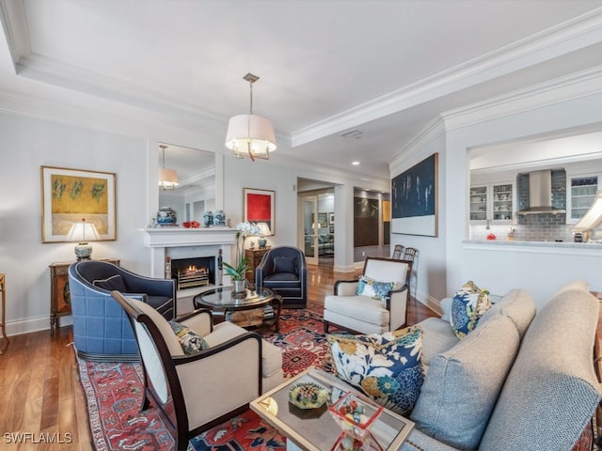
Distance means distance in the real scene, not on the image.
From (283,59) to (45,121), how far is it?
3.06 meters

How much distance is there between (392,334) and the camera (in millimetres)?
1231

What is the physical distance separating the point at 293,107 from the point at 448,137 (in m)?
2.13

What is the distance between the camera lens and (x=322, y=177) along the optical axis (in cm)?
671

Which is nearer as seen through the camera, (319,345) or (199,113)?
(319,345)

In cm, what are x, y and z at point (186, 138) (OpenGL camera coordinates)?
(-186, 142, -440)

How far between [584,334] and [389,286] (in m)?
1.92

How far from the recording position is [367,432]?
2.66 feet

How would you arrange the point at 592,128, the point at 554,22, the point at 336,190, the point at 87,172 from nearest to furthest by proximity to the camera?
the point at 554,22 < the point at 592,128 < the point at 87,172 < the point at 336,190

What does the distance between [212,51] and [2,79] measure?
225 cm

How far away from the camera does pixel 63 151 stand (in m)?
3.44

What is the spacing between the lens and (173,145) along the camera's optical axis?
4.28 meters

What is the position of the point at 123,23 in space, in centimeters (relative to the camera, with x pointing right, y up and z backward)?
(-148, 168, -226)

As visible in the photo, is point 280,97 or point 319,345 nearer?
point 319,345

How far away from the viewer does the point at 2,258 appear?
3107 mm

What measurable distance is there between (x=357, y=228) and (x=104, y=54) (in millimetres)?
6809

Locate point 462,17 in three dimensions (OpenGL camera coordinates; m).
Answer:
(1.30, 1.68, -2.18)

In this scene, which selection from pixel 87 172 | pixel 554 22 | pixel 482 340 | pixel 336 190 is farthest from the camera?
pixel 336 190

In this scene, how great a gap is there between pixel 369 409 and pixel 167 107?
13.7 feet

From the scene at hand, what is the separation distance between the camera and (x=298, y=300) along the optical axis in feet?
13.1

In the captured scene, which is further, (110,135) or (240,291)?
(110,135)

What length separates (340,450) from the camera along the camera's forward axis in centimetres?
88

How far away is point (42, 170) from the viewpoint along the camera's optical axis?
10.8 ft
